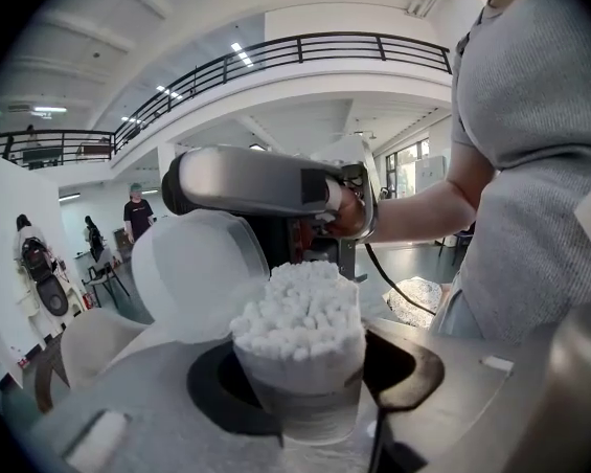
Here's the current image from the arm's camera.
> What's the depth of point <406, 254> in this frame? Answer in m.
I'd say 2.104 m.
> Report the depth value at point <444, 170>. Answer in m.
It's roughly 1.959 m from the lens.
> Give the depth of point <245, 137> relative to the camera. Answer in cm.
It's about 355.2 cm away.
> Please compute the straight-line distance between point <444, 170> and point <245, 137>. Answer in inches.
It comes to 171.3 in.
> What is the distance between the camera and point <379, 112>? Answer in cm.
251.8 cm, roughly.
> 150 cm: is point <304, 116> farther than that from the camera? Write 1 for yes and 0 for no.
1
